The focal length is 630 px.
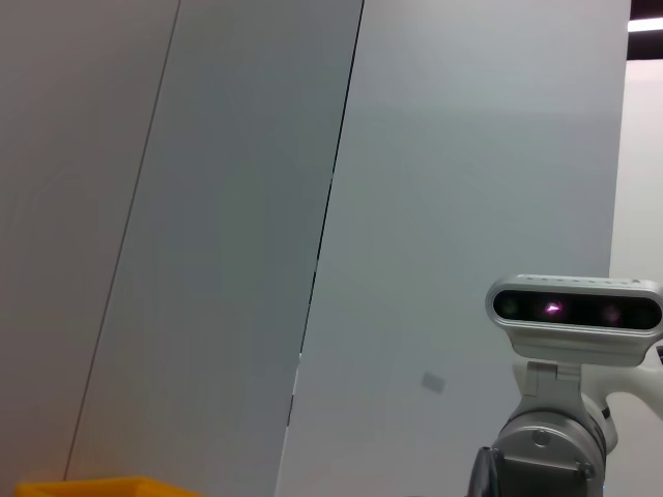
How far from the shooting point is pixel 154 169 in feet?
2.007

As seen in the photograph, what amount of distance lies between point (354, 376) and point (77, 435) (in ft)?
1.401

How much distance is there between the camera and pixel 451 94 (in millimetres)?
938

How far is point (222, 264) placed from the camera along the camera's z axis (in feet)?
2.378

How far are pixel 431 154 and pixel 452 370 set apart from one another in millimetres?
312

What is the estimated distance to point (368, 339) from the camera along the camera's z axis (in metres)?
0.897

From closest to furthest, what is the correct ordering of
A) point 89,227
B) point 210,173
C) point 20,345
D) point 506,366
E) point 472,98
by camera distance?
point 20,345 < point 89,227 < point 210,173 < point 506,366 < point 472,98

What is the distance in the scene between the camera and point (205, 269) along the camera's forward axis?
0.697 m

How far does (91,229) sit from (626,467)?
2.168m

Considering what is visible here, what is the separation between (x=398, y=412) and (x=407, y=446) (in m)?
0.045

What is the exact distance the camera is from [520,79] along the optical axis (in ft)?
2.975

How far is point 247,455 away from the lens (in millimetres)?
811

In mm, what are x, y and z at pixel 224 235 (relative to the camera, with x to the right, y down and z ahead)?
(-115, -18, 725)

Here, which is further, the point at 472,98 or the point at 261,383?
the point at 472,98

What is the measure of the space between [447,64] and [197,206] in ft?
1.580

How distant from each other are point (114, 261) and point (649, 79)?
101.27 inches

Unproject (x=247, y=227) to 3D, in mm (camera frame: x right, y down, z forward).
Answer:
(-94, -29, 766)

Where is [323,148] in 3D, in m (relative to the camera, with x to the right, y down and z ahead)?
(-0.001, -0.152, 0.936)

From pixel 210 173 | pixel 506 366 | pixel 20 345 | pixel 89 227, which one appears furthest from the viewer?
pixel 506 366

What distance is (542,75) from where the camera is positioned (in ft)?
2.944

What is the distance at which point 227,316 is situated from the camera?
0.742 m

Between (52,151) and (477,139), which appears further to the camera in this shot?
(477,139)

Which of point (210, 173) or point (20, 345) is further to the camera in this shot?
point (210, 173)
